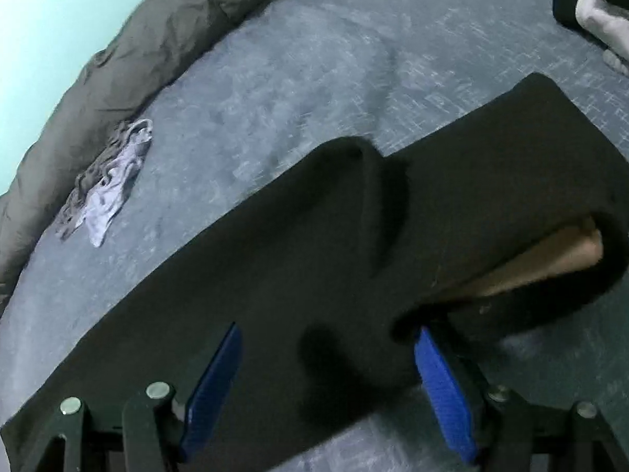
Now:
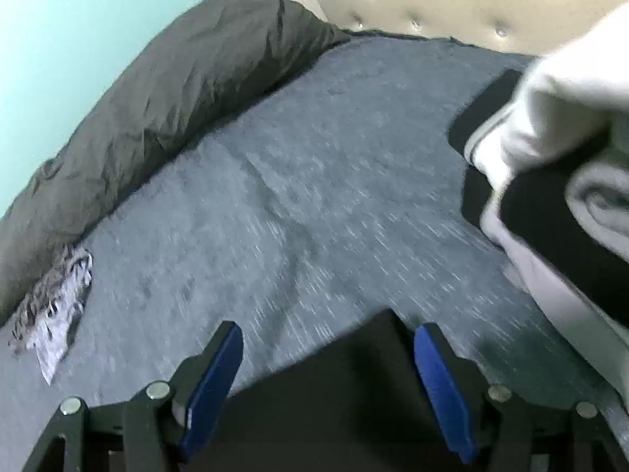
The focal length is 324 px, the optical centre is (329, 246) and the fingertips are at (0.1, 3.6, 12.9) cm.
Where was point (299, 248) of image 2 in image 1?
[395, 46]
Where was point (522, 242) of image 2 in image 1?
[617, 12]
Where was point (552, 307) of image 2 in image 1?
out of view
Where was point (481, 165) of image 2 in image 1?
out of view
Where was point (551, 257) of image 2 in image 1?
out of view
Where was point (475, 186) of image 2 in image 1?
out of view
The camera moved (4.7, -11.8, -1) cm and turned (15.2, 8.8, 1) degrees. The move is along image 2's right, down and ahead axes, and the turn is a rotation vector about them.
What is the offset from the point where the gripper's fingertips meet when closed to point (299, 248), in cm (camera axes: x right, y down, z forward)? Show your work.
In image 1: (395, 46)
Lens distortion: too large to triangulate
Depth ≈ 32.5 cm
Right of the camera = (x - centre x) · depth / focal length = (299 - 329) · 32.5 / 324 = -3.0 cm
Down from the camera = (y - centre y) · depth / focal length = (248 - 246) · 32.5 / 324 = 0.2 cm
From the fingertips = (right, down, depth) - fingertips = (-3.0, 0.2, 32.5) - (0.1, 3.6, 12.9) = (-3.1, -3.4, 19.6) cm
Between the fingers? no
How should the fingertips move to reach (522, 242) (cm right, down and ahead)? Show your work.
In image 1: (617, 12)
Lens distortion: too large to triangulate
Depth ≈ 17.6 cm
Right of the camera ≈ 12.1 cm
Down from the camera ≈ -0.2 cm
From the fingertips = (right, down, depth) - fingertips = (12.1, -0.2, 17.6) - (0.1, 3.6, 12.9) = (12.0, -3.8, 4.7) cm
Between the fingers? no
